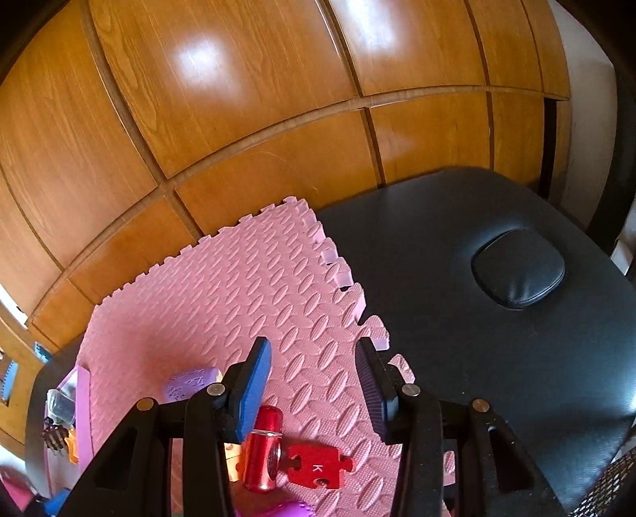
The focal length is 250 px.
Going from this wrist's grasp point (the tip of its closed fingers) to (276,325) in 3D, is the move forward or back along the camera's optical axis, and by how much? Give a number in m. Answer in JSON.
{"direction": "forward", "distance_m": 0.119}

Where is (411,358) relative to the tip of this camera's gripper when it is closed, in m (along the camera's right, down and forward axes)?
(0.088, 0.037, 0.074)

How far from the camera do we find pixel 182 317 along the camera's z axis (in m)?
0.302

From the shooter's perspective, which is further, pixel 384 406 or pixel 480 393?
pixel 480 393

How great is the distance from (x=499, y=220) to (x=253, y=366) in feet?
1.258

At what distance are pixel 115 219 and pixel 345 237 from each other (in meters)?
0.442

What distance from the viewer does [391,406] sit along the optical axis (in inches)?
2.72

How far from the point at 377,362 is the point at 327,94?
1.405ft

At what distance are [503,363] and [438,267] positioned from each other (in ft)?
0.462

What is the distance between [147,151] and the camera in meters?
0.310

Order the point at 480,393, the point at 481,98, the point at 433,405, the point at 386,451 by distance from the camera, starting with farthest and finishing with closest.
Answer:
the point at 481,98, the point at 480,393, the point at 386,451, the point at 433,405

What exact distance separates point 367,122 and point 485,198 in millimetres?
254

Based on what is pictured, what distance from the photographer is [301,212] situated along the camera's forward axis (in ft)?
1.293

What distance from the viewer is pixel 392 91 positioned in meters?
0.349

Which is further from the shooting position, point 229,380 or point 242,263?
point 242,263

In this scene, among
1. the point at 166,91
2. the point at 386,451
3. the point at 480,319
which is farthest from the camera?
the point at 166,91

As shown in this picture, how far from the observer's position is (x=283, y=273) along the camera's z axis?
0.981 ft

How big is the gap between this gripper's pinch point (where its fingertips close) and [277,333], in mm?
118

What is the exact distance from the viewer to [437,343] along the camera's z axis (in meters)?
0.206

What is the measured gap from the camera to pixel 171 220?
1.334 feet

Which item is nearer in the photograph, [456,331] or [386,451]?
[386,451]

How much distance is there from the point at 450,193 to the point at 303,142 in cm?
27.3

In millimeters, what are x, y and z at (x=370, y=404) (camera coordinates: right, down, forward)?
(22, 49, 84)

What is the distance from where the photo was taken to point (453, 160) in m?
0.466

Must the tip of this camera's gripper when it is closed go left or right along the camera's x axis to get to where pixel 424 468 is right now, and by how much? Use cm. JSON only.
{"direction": "right", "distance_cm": 2.6}

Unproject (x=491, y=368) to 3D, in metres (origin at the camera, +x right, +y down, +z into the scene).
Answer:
(0.162, 0.083, 0.169)

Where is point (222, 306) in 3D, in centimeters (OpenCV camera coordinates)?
(-11.4, 3.6, 29.3)
